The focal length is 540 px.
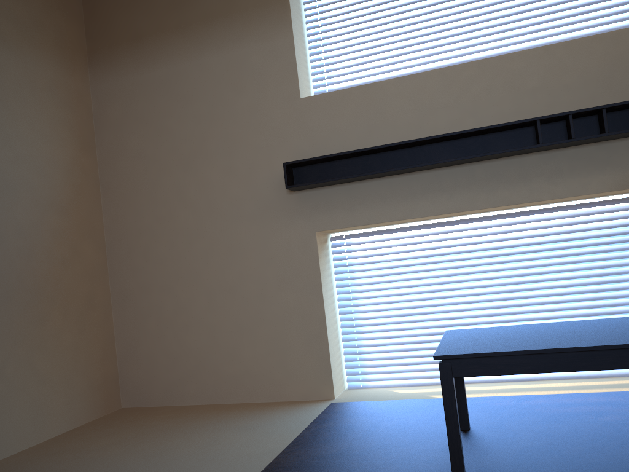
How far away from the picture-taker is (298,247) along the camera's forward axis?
4603mm

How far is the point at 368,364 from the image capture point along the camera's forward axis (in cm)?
478

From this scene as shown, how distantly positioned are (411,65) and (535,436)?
310cm

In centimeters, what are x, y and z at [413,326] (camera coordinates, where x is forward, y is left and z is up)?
(467, -85, -65)

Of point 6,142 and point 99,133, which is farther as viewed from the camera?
point 99,133

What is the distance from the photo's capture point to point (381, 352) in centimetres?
473

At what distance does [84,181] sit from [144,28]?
60.1 inches

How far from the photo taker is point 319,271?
4547mm

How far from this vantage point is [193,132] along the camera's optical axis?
4910 millimetres

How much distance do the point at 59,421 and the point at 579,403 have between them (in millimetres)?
3911

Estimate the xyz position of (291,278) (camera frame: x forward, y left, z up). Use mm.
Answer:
(4623, 196, -240)

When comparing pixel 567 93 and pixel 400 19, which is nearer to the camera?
pixel 567 93

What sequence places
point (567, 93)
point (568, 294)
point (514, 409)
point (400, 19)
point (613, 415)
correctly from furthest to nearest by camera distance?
1. point (400, 19)
2. point (568, 294)
3. point (567, 93)
4. point (514, 409)
5. point (613, 415)

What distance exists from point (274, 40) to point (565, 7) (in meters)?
2.36

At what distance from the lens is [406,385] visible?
4668 mm

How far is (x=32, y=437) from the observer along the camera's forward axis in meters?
4.12

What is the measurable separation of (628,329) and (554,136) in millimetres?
1776

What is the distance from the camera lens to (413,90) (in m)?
4.32

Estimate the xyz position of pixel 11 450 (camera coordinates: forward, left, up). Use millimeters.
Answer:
(3941, 2189, -1445)

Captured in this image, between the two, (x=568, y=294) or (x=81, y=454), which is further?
(x=568, y=294)

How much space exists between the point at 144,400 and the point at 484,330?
10.8 feet

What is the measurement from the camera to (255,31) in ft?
15.5

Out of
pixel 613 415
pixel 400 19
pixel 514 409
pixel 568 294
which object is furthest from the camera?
pixel 400 19
